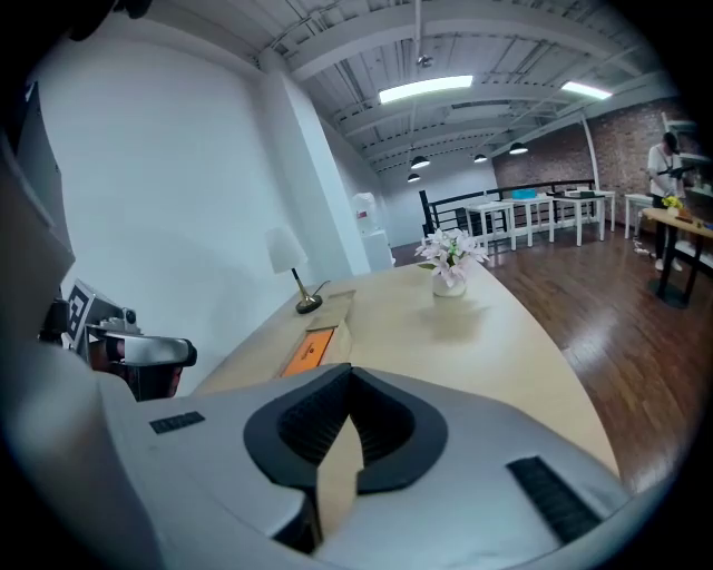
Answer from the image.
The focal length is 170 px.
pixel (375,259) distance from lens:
1.9 m
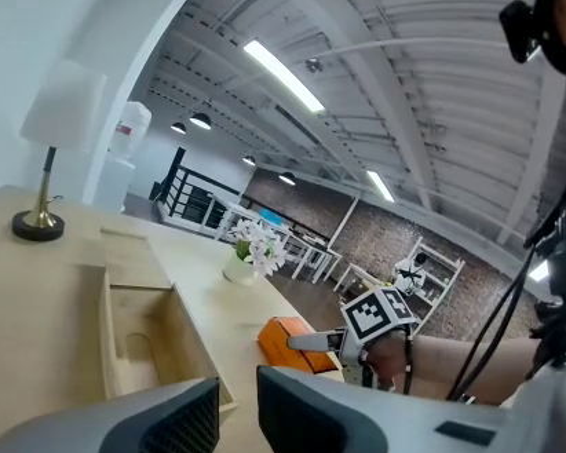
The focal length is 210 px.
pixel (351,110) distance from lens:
3.0 m
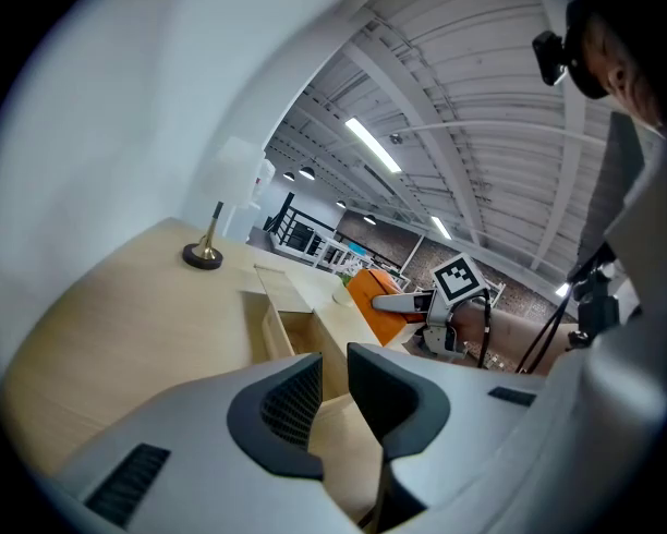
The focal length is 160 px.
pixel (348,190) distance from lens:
5.0 m
